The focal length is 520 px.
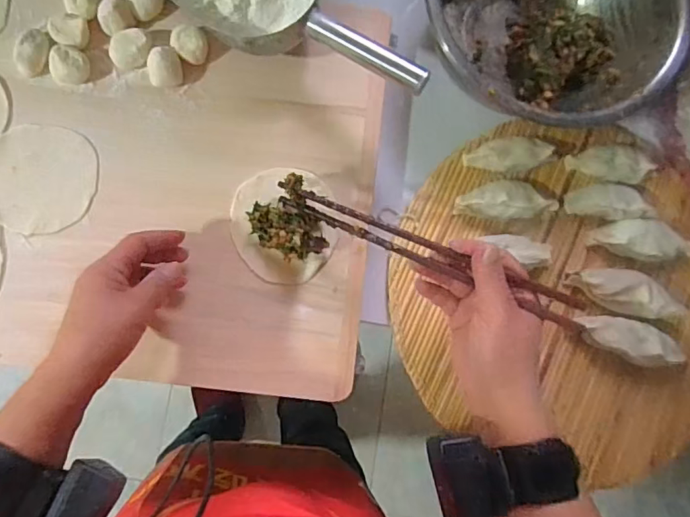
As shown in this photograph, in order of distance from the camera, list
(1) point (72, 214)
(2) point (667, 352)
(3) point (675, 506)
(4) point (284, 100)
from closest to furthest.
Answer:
1. (1) point (72, 214)
2. (4) point (284, 100)
3. (2) point (667, 352)
4. (3) point (675, 506)

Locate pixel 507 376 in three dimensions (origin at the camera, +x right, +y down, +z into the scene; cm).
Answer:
(10.9, 7.9, 37.7)

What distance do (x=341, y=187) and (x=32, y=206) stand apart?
26.7cm

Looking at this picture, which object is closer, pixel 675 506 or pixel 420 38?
pixel 420 38

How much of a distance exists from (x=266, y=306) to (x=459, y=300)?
0.531 ft

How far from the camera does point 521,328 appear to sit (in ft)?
1.265

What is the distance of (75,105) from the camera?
1.370 feet

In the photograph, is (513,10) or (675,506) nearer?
(513,10)

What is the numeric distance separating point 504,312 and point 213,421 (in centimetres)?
83.6

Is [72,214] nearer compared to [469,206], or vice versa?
[72,214]

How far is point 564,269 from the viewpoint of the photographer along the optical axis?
0.520 meters

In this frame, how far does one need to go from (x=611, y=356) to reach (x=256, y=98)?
1.345 feet

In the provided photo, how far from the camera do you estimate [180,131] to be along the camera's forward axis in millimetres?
441

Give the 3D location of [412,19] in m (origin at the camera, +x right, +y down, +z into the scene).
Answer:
(0.065, -0.239, 0.508)

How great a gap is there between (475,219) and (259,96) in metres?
0.233

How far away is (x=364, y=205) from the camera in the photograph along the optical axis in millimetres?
465

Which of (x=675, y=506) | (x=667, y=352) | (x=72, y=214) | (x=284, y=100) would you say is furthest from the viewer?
(x=675, y=506)

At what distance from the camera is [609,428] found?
519 millimetres

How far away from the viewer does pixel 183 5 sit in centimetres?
41.7

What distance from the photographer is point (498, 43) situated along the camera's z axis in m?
0.531

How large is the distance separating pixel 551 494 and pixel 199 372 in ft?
0.889

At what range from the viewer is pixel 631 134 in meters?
0.544

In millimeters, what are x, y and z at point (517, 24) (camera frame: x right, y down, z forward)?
(172, -239, 530)
